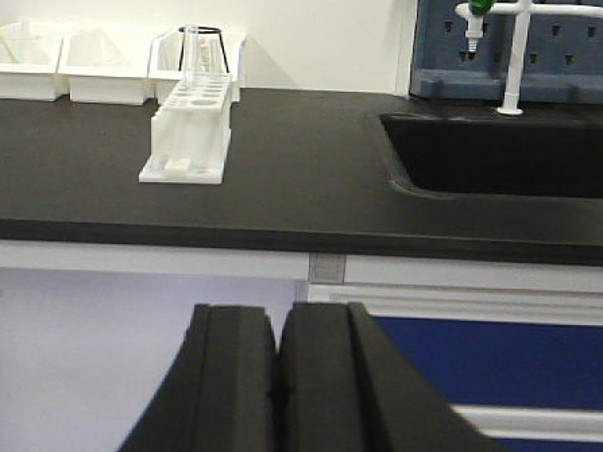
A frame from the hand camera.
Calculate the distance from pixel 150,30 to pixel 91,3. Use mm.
129mm.
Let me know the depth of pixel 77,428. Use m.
1.195m.
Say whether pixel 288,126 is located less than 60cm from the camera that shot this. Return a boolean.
False
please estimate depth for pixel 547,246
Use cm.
69.8cm.
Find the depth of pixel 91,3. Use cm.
131.8cm.
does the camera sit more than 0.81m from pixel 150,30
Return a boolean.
True
